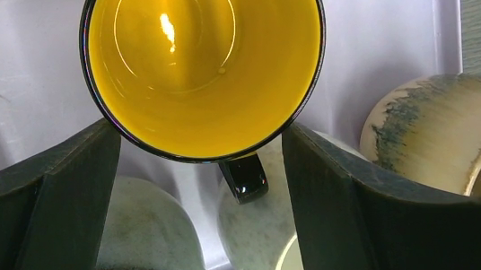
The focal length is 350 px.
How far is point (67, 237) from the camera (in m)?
0.092
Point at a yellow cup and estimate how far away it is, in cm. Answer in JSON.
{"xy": [203, 21], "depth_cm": 18.0}
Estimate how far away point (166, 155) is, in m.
0.119
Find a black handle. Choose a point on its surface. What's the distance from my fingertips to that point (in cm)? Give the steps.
Where the fingertips would meet: pixel (199, 126), depth ≈ 14.9 cm
Black handle: pixel (243, 173), depth ≈ 14.8 cm
Forward = object depth - fingertip depth = 14.8 - 14.9 = -0.1 cm
Right of the fingertips ≈ 1.9 cm
Down from the fingertips ≈ 2.0 cm
Distance = √(forward² + right² + down²) = √((-0.1)² + 1.9² + 2.0²) = 2.8 cm
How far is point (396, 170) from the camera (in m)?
0.200
